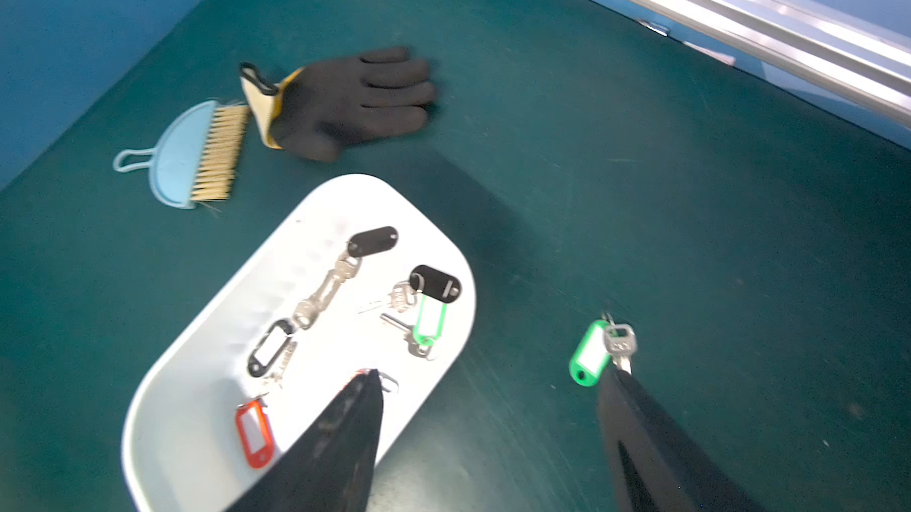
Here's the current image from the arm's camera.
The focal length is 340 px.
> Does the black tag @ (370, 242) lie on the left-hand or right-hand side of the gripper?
left
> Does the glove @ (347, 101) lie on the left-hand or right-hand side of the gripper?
left
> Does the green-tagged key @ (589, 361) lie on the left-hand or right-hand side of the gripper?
right
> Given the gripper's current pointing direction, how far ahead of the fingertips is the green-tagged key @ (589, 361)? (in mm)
123
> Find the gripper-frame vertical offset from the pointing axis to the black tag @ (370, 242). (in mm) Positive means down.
76
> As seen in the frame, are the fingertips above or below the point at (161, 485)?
above
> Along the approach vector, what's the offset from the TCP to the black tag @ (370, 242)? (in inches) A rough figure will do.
8
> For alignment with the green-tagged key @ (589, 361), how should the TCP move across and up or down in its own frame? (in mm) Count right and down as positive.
[77, 128]
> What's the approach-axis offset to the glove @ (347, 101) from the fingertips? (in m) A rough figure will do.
0.30
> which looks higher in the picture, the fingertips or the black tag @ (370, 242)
the black tag @ (370, 242)
